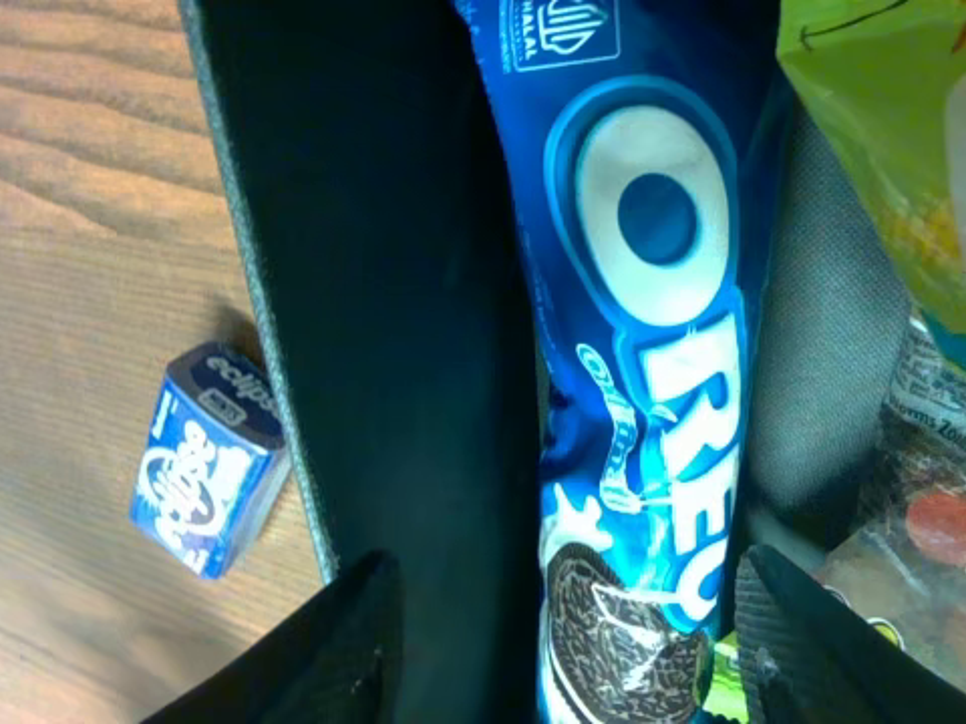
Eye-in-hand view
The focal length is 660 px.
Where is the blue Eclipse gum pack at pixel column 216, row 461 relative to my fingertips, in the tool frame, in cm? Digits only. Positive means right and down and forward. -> -9.7, 3.1, 8.1
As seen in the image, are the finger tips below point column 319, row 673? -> no
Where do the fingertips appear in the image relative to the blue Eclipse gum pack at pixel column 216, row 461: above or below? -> below
